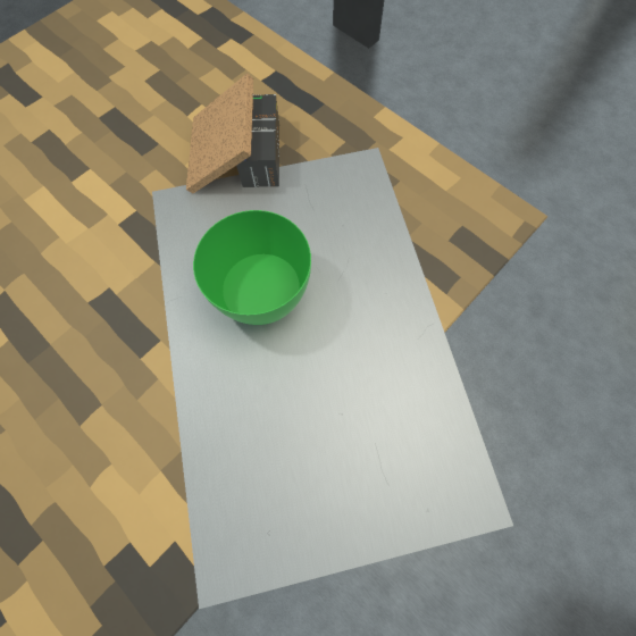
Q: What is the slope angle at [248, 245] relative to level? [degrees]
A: 71°
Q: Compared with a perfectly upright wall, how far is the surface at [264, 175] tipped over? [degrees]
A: 0°
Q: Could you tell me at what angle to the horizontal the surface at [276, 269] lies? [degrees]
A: 0°
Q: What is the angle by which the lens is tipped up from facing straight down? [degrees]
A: 21°
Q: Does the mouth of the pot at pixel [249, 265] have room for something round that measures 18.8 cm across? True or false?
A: false
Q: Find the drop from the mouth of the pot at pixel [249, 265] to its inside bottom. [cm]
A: 7.4 cm
